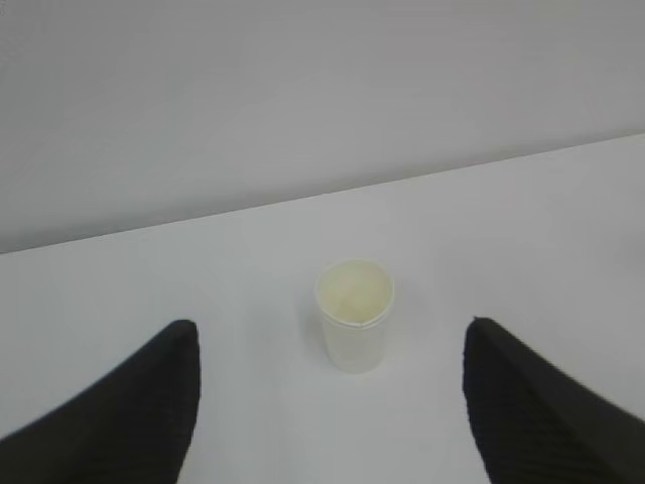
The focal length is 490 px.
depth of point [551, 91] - 0.666 metres.
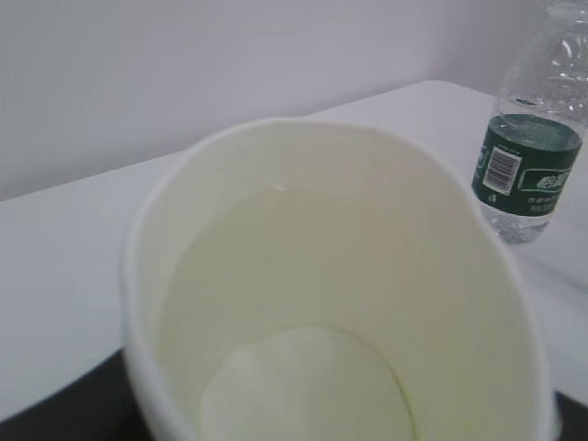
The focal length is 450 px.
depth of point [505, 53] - 0.790 metres.
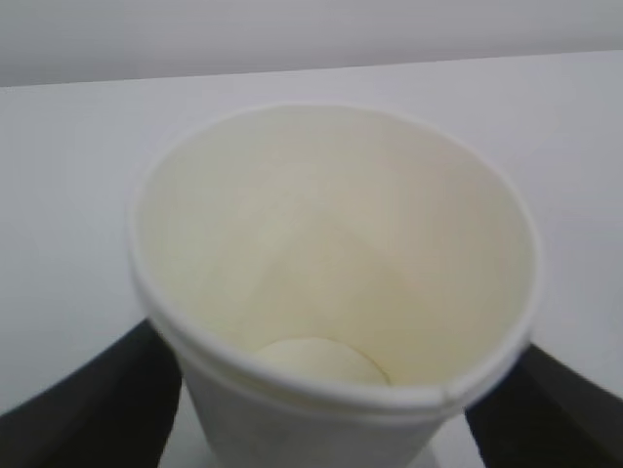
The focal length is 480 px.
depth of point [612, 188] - 0.244 metres.
